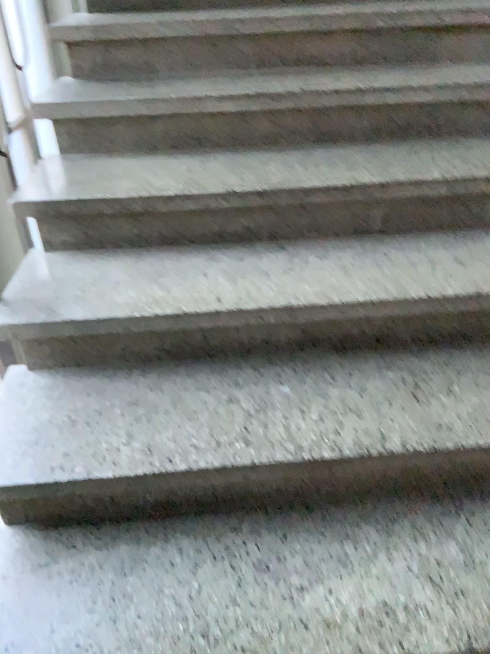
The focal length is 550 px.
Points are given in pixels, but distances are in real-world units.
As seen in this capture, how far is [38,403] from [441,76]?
149cm

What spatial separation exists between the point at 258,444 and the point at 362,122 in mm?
1042

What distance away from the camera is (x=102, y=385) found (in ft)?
4.21

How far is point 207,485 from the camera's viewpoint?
1082 millimetres

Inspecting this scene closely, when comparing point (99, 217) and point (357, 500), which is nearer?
point (357, 500)

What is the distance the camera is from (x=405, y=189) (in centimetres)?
144

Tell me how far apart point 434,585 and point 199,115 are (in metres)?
1.34

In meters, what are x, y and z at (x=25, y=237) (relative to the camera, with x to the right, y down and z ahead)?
(-0.84, -0.31, 2.10)

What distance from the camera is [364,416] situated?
1.15m

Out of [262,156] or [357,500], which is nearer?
[357,500]

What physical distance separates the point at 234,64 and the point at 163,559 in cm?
151

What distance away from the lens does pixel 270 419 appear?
1.16 meters

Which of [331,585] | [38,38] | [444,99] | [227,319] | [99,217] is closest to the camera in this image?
[331,585]

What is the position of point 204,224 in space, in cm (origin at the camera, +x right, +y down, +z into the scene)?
(-11, -25, 147)

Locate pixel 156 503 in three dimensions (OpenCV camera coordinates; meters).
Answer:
(-0.19, 0.39, 1.15)

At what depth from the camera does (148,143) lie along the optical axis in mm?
1648

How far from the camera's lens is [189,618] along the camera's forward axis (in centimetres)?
97

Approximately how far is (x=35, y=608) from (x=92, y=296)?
653mm

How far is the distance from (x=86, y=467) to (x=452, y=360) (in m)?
0.86

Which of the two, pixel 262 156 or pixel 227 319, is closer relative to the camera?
pixel 227 319

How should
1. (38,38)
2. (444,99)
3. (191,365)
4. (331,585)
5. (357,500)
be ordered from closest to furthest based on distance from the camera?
(331,585) < (357,500) < (191,365) < (444,99) < (38,38)

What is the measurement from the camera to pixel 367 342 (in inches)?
52.6

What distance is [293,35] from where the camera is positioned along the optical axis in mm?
1782
